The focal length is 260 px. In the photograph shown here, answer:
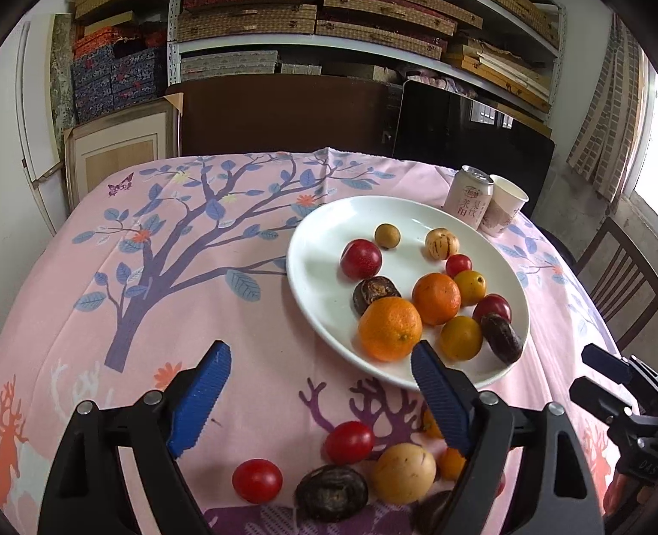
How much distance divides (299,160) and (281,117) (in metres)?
0.617

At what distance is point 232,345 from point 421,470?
162mm

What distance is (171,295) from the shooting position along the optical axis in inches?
8.45

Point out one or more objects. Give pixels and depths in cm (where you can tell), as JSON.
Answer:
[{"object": "tan fruit", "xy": [403, 472], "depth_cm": 11.3}, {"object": "wooden chair", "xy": [624, 272]}, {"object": "dark purple fruit", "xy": [501, 338], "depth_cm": 16.2}, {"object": "pink tree-print cloth", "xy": [174, 259], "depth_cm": 24.7}, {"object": "brown fruit", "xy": [333, 493], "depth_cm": 10.9}, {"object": "white plate", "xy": [324, 268], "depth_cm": 25.6}]

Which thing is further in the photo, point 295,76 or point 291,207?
point 295,76

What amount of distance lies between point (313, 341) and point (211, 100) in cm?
101.7

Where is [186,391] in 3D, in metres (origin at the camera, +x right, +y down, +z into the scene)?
(-0.048, 0.041, 0.072)

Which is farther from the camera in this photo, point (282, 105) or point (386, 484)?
point (282, 105)

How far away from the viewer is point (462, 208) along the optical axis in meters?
0.339

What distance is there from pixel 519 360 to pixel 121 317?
1.295ft

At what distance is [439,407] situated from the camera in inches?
3.09

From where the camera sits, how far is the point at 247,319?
211mm

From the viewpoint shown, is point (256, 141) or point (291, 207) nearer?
point (291, 207)

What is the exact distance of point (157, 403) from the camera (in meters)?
0.062

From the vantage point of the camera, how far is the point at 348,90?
0.853 meters

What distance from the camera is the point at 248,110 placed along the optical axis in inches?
33.55

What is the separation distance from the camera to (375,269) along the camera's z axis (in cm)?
23.7

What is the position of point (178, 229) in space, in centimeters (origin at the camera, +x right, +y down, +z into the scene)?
(-18.1, -4.7, 28.1)
